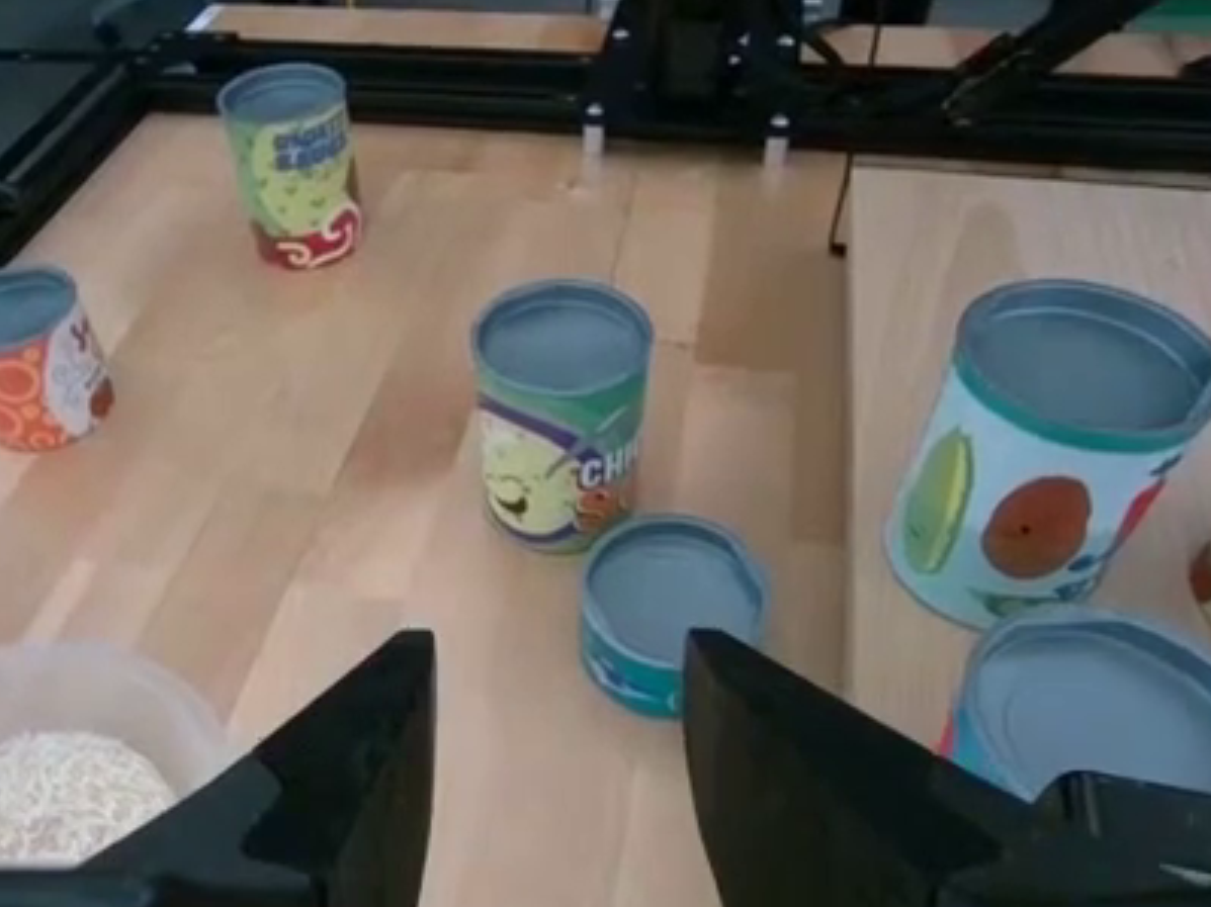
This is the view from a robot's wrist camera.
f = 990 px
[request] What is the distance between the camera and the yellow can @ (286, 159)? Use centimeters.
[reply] Approx. 48.3 centimeters.
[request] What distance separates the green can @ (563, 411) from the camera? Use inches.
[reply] Approx. 13.1 inches.
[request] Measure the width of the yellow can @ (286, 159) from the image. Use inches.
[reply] Approx. 2.3 inches.
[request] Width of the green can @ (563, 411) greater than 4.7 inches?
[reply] No.
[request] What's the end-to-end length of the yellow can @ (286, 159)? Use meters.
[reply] Approx. 0.102 meters.
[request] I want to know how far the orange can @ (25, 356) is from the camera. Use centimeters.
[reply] Approx. 41.3 centimeters.
